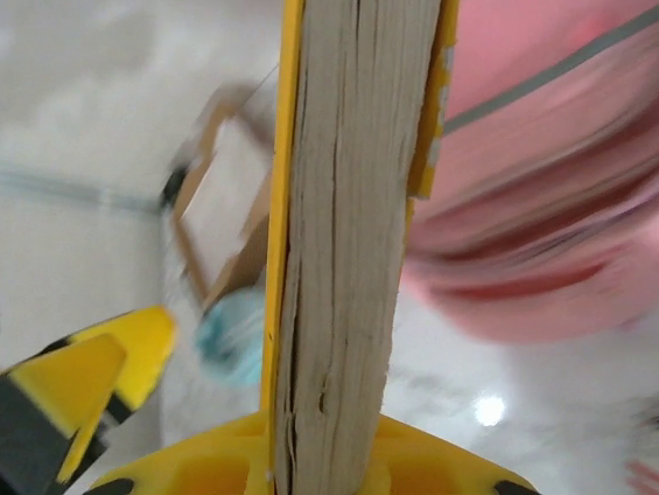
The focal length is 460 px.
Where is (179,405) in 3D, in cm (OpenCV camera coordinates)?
(-24.8, 26.1, 74.2)

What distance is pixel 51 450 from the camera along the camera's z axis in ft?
0.570

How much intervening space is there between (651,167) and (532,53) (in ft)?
0.312

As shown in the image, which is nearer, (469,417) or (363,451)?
(363,451)

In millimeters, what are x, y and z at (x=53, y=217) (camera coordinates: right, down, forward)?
(-530, -57, 857)

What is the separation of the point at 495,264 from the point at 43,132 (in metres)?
0.736

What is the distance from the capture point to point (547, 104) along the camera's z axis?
10.55 inches

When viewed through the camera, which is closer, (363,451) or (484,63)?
(363,451)

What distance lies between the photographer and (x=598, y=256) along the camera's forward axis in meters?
0.243

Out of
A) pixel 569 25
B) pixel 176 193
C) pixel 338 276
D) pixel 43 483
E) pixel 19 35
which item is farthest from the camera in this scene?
pixel 176 193

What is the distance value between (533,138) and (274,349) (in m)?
0.262

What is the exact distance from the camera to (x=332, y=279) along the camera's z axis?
2.38 inches

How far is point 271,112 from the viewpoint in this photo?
0.646 m

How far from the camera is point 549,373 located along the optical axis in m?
0.306

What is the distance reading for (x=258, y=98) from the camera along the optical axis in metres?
0.683

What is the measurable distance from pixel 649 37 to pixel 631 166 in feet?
0.206

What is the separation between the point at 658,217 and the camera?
23.6 cm

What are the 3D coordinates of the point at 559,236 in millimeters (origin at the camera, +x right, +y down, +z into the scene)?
(130, -6, 264)

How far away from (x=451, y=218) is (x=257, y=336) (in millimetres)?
269

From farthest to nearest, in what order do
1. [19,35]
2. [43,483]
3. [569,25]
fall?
[19,35] > [569,25] > [43,483]

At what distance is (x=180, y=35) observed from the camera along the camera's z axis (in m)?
0.579

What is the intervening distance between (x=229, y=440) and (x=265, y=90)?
2.137 ft
